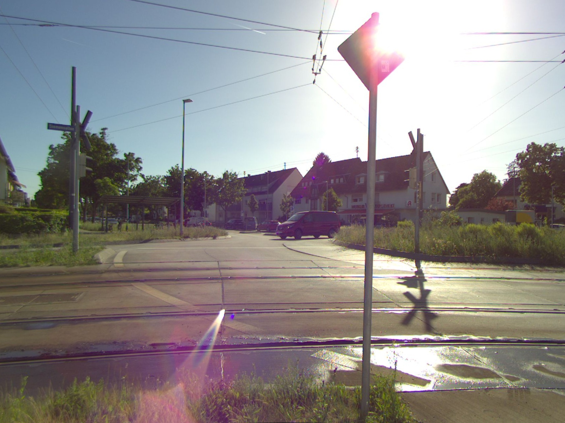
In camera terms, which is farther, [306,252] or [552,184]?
[552,184]

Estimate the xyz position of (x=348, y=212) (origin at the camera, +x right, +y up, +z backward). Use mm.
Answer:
(10167, -201, -53592)

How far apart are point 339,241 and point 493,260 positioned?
19.6ft

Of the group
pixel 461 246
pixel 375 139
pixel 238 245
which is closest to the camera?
pixel 375 139

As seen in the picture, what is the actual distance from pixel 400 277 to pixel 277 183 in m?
63.8

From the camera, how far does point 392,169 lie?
1938 inches

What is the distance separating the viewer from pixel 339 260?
35.9 feet

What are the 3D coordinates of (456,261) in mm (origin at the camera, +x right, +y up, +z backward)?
(5489, -1530, -10886)

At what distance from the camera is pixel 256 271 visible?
345 inches

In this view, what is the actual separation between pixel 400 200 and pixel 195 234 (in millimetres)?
31306

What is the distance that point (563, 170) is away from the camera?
42.6 meters

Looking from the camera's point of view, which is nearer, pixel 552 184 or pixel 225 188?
pixel 552 184

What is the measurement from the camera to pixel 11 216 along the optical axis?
64.0ft

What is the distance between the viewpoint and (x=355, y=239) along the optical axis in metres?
15.1

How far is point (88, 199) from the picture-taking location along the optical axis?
1748 inches

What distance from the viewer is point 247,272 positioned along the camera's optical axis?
8.69m

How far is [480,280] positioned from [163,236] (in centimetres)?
1714

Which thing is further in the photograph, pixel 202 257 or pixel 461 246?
pixel 461 246

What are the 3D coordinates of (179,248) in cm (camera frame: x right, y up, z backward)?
(-399, -138, -1361)

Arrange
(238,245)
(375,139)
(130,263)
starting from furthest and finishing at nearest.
(238,245), (130,263), (375,139)

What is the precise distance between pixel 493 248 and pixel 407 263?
3.75 metres

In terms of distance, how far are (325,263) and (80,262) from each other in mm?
6878

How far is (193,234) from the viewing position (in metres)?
23.0
